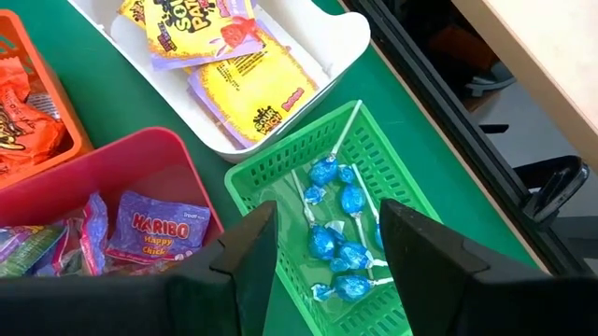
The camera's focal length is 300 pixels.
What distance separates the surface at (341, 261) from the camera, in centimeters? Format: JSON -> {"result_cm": 23.1}
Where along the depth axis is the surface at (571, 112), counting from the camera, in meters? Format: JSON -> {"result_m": 0.286}
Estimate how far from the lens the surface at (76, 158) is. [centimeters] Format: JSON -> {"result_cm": 19.1}
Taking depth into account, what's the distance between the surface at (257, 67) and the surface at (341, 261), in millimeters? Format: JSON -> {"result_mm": 164}
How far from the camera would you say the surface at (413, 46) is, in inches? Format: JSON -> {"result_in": 11.2}
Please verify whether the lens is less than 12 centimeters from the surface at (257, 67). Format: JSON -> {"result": false}
